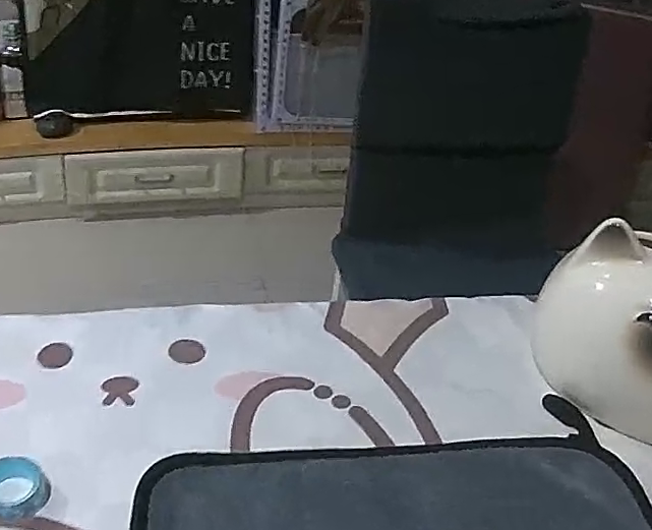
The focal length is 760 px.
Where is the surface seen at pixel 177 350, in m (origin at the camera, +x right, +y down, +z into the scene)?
(-0.099, 0.056, 0.499)

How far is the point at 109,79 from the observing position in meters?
1.962

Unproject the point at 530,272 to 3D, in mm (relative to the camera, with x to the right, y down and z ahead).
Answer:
(344, 6, 1252)

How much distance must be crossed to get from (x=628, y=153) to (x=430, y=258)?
1071mm

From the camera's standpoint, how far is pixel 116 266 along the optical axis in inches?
74.05

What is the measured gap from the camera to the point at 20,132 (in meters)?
1.970

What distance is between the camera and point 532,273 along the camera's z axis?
124.6cm

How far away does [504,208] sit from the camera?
51.35 inches

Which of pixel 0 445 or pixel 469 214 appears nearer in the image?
pixel 0 445

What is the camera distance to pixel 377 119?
114.0cm

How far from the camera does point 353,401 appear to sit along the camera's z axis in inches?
18.73

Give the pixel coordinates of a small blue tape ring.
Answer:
[12, 483]

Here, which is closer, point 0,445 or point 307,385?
point 0,445

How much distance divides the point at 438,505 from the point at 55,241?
1.760 m

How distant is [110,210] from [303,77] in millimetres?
644

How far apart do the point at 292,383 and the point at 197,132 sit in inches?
65.09

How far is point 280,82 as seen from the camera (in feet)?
6.573

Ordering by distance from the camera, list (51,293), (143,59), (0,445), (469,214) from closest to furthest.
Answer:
(0,445)
(469,214)
(51,293)
(143,59)
